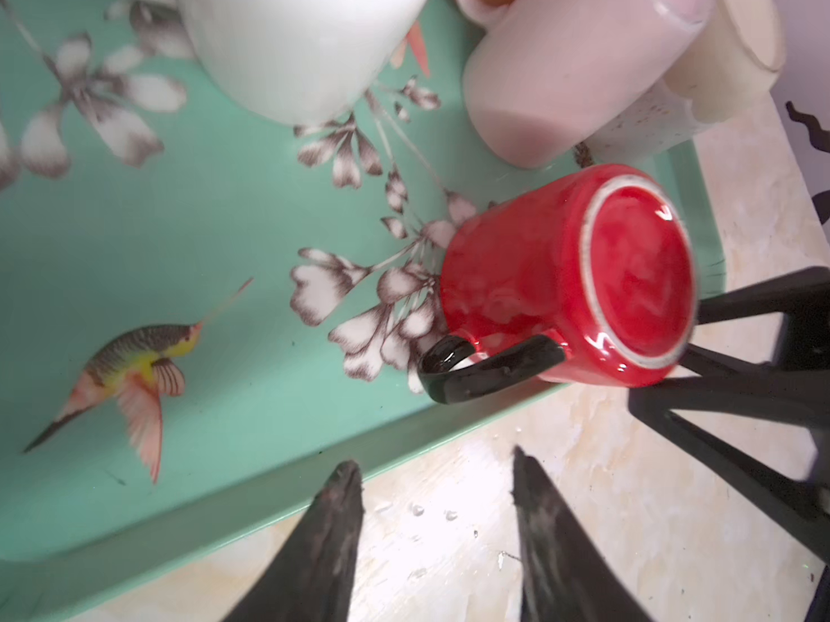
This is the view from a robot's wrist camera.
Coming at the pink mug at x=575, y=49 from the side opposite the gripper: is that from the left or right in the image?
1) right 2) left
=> 1) right
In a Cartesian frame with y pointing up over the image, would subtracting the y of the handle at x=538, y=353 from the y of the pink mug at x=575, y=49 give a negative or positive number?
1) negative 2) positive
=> 2) positive
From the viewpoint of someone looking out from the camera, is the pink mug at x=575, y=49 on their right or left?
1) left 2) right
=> 2) right
